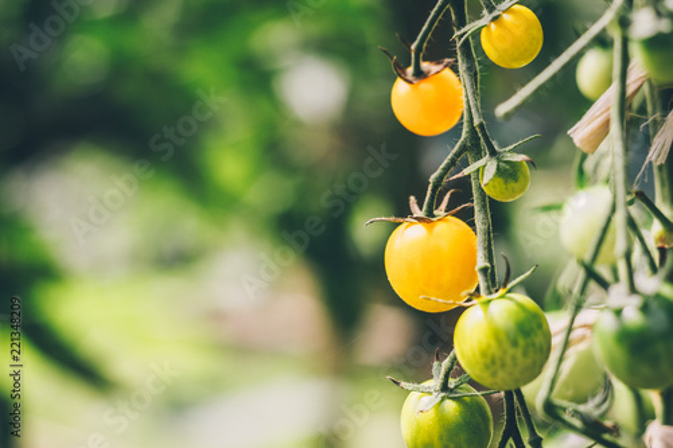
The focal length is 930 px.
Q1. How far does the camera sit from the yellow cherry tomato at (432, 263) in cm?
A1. 26.7 cm

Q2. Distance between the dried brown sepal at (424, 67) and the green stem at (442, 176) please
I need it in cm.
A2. 5.5 cm

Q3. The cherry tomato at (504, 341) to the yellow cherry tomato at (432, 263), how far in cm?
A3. 4.2 cm

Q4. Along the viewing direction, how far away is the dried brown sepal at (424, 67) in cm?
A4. 30.0 cm

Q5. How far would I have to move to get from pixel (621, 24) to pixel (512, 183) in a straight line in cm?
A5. 5.2 cm

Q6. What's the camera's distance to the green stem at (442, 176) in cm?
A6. 26.0 cm

